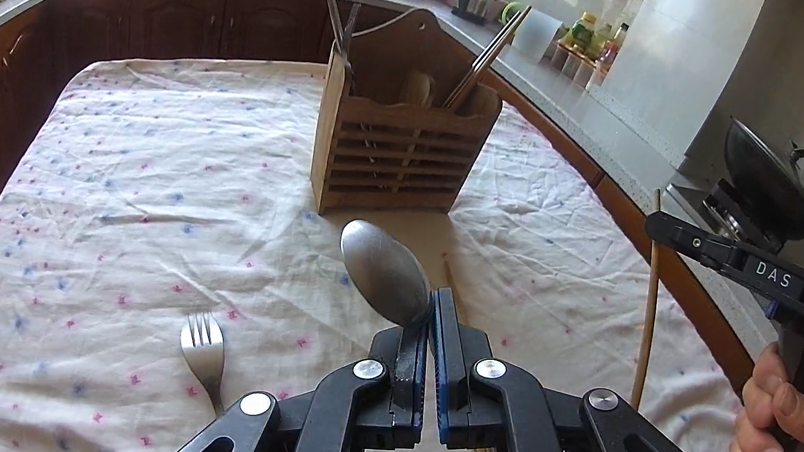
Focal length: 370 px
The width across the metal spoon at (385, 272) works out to 20 mm.
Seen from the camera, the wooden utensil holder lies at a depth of 302 mm.
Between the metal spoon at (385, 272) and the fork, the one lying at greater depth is the fork.
